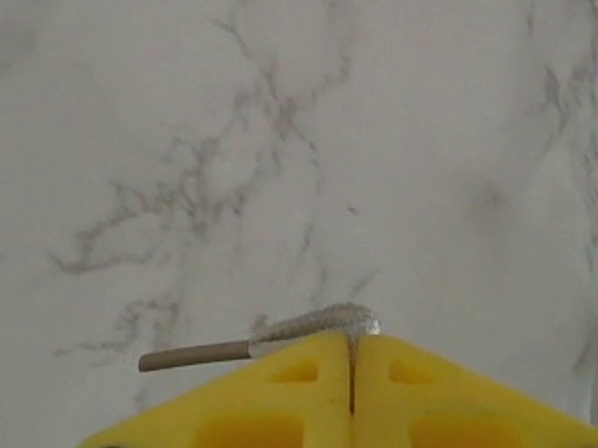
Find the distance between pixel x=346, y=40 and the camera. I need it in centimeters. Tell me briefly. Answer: About 23.7 cm from the camera.
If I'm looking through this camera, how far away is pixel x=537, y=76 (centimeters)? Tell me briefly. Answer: About 23.9 cm from the camera.
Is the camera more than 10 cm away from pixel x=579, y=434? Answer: no
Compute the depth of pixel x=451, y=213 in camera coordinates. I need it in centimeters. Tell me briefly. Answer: It's 22.3 cm away.
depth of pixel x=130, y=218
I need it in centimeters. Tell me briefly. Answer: It's about 21.4 cm away.
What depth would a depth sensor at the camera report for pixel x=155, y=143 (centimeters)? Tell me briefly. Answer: Maybe 22.1 cm.
